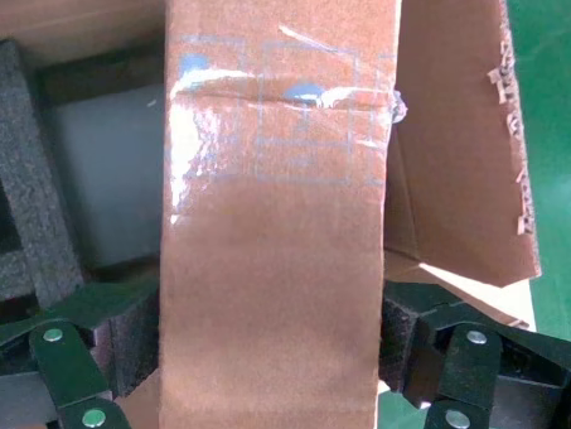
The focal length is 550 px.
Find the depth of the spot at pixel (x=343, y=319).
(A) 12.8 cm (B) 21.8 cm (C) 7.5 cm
A
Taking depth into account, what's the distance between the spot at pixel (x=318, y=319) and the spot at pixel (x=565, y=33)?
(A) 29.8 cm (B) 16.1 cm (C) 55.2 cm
C
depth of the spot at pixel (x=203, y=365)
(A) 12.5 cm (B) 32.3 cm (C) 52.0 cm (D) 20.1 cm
A
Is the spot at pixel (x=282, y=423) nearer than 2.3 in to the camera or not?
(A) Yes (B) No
B
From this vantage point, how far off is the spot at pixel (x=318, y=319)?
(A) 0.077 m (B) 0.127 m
B
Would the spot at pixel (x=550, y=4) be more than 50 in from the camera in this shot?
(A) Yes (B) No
B
